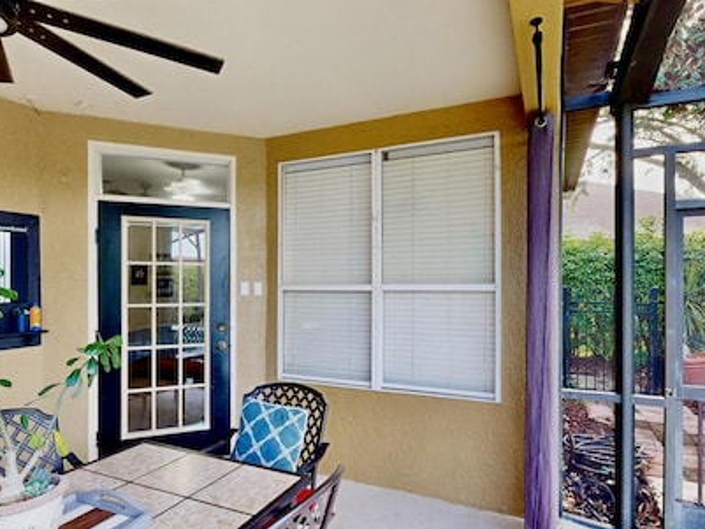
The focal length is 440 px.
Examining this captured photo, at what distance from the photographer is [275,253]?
3655 mm

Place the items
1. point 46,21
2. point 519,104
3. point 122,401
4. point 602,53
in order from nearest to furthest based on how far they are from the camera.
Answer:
1. point 46,21
2. point 602,53
3. point 519,104
4. point 122,401

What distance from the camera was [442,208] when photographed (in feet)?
9.89

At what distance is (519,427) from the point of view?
8.78 feet

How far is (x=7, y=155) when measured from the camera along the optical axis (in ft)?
10.3

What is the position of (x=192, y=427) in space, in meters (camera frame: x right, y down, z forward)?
(-1.23, 1.29, 3.53)

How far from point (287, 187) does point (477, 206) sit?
5.11 ft

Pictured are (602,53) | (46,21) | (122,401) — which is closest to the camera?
(46,21)

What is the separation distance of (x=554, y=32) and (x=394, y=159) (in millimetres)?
1579

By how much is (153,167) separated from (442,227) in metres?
2.27

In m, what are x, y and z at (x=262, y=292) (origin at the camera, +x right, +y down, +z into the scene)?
(-0.71, 0.24, 3.68)

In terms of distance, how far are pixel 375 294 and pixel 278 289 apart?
0.87 m

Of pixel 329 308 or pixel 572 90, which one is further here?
pixel 329 308

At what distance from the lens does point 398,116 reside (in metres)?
3.16

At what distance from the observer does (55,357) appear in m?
3.26

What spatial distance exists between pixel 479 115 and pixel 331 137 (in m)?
1.12

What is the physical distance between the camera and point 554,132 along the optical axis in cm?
232

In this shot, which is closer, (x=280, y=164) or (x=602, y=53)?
(x=602, y=53)

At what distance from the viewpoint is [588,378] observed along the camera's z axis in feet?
8.41

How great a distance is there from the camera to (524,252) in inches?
107

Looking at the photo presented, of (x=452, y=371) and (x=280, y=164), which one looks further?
(x=280, y=164)

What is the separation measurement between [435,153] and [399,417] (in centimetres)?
185

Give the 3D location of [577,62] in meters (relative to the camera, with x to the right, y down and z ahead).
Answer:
(1.24, -1.10, 2.38)
